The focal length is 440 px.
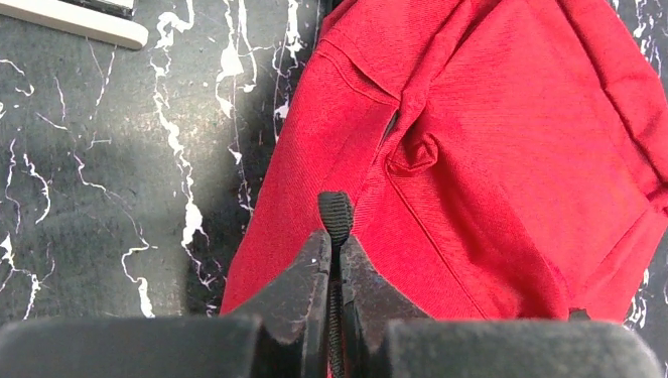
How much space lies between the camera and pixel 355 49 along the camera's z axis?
26.1 centimetres

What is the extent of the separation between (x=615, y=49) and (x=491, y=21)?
130mm

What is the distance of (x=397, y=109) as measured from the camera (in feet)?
0.904

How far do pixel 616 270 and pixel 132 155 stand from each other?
1.236 feet

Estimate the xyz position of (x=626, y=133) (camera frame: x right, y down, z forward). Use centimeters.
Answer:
(26.2, -5.0, 38.2)

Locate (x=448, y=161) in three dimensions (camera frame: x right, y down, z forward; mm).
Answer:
(78, -18, 294)

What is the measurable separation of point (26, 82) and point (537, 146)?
34.7 centimetres

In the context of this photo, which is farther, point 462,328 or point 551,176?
point 551,176

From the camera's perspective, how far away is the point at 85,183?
0.858ft

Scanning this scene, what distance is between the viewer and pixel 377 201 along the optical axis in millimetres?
286

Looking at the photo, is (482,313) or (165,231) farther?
(482,313)

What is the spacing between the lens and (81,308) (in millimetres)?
266

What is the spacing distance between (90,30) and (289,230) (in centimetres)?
15.6

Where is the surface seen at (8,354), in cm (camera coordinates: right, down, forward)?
(-2.4, 1.2, 3.2)

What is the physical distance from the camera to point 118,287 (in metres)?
0.274

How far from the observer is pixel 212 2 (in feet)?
0.929

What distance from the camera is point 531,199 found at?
32.9 cm

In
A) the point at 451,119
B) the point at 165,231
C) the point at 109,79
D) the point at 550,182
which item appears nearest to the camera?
the point at 109,79

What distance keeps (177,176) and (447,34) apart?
0.672ft

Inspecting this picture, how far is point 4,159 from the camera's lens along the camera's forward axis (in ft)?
0.801

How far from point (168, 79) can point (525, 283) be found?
0.919ft

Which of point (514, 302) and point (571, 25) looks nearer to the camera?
point (514, 302)

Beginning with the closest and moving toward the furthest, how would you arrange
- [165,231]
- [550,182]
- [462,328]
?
[462,328], [165,231], [550,182]
